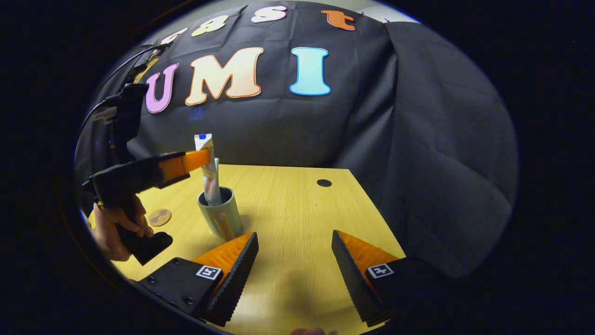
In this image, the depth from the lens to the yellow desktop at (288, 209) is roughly 0.380 metres.
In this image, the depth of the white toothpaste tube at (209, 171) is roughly 0.214 metres.
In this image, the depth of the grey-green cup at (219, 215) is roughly 0.209 metres.
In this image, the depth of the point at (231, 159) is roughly 0.626 metres.
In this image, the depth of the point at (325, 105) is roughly 0.545 metres.
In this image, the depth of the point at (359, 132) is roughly 0.620 metres.
